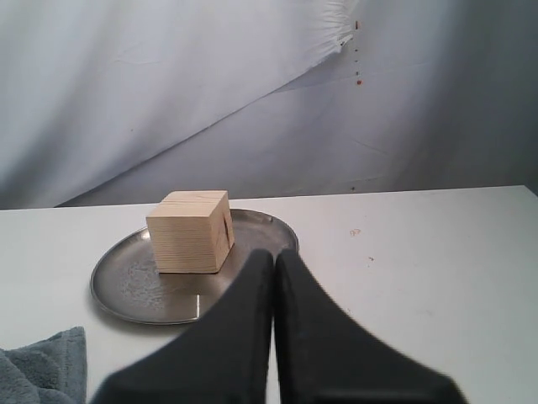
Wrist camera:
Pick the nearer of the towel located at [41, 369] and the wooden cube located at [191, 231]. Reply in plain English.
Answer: Measured from the camera, the closer of the towel located at [41, 369] and the wooden cube located at [191, 231] is the towel.
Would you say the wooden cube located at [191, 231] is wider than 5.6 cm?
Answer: yes
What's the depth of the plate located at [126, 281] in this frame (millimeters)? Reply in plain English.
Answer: Relative to the camera, the plate located at [126, 281] sits at a depth of 512 mm.
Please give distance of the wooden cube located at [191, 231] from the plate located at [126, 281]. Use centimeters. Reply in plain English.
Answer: Taking depth into account, the wooden cube located at [191, 231] and the plate located at [126, 281] are 10.6 cm apart.
